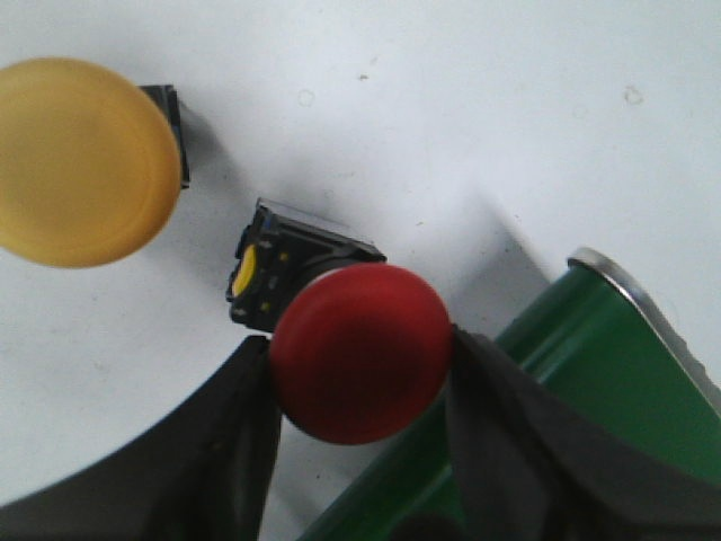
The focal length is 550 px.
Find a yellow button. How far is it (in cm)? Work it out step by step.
Position in the image: (91, 157)
Edges: (90, 63), (90, 265)
Apparent size = 265 - 63 = 202 px
True size ~ 3.7 cm
Depth = focal length * true size / apparent size = 550 * 3.7 / 202 = 10.1 cm
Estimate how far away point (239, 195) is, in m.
0.183
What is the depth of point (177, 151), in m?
0.109
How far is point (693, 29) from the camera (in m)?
0.215
